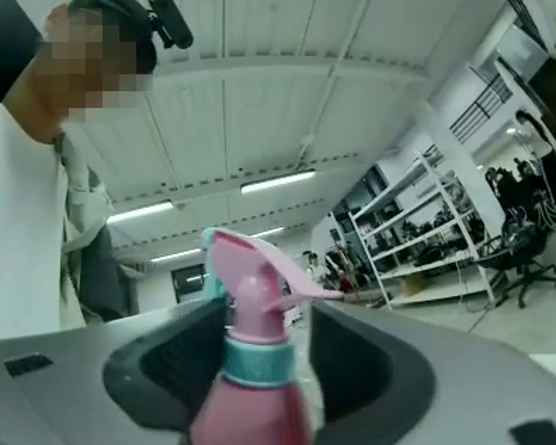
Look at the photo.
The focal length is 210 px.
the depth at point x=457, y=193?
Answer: 240cm.
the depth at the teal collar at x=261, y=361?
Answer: 8cm.
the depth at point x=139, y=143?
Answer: 191cm.
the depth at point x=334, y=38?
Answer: 150cm.
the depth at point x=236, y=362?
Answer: 8cm.
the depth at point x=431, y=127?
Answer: 241cm.
